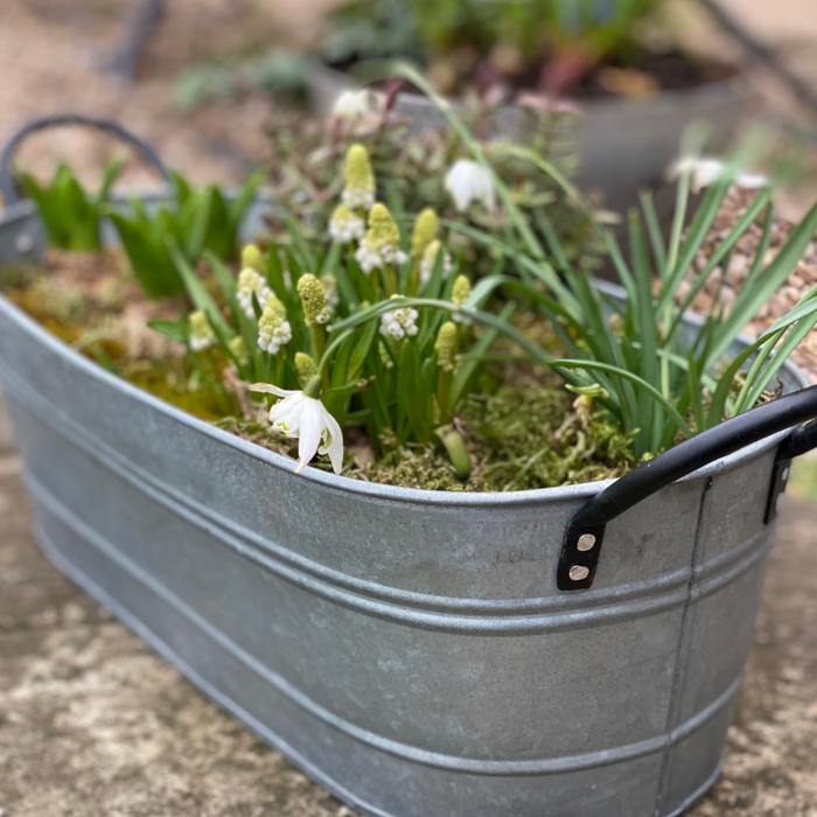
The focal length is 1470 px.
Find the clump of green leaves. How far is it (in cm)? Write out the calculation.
Position in the image: (181, 231)
Opposite edges: (130, 259), (264, 175)
Apparent span = √((264 − 130)² + (259 − 175)²) = 158 px
Real span ≈ 11.4 cm
Depth = focal length × real span / apparent span = 1470 × 11.4 / 158 = 106.1 cm
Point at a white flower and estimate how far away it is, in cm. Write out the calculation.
Position in the image: (712, 174)
Opposite edges: (670, 167), (768, 182)
Apparent span = √((768 − 670)² + (182 − 167)²) = 99 px
Real span ≈ 6.3 cm
Depth = focal length × real span / apparent span = 1470 × 6.3 / 99 = 93.5 cm
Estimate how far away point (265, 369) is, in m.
0.858
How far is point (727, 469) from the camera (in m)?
0.756
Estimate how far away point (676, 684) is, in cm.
80.6
